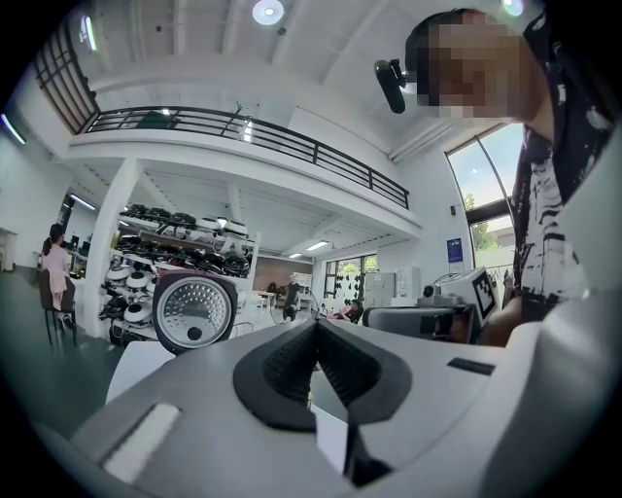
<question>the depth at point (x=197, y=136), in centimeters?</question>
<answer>Close to 132.5 centimeters.</answer>
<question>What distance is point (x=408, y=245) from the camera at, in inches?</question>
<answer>Maybe 124.8 inches.</answer>
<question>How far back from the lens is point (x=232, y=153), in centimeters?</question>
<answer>Around 154.4 centimeters.</answer>
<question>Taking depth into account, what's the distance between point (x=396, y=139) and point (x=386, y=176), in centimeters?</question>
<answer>Just about 119.0 centimeters.</answer>
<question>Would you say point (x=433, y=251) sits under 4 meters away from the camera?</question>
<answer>Yes</answer>
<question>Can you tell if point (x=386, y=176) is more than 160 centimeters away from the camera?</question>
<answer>Yes</answer>
